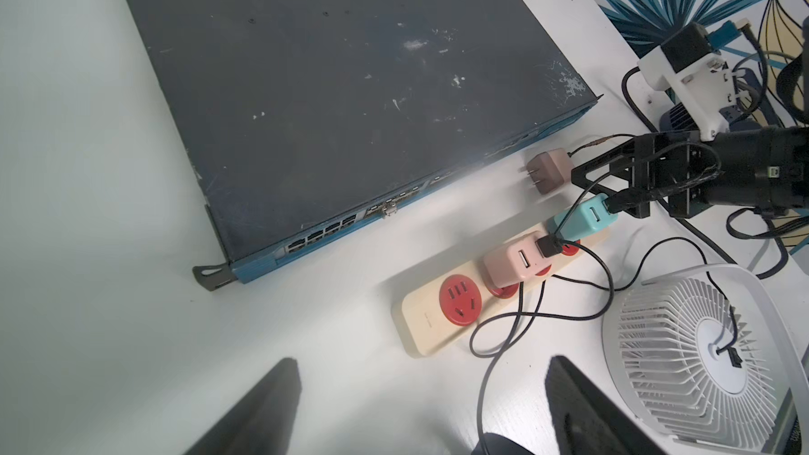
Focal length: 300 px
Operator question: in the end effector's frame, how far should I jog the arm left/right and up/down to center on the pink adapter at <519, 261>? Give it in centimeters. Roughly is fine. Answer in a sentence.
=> It's 8 centimetres right and 6 centimetres down in the gripper's frame.
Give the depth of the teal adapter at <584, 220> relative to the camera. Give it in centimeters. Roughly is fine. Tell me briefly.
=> 26 centimetres from the camera.
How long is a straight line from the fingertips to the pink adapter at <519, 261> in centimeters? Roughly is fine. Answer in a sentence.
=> I estimate 17 centimetres.
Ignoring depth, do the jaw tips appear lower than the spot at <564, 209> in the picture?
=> Yes.
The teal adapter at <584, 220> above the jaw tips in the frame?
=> Yes.
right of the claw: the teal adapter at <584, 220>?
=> Yes.
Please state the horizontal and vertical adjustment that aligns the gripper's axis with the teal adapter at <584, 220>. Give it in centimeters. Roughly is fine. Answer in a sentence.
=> Move 14 centimetres right and 5 centimetres down.
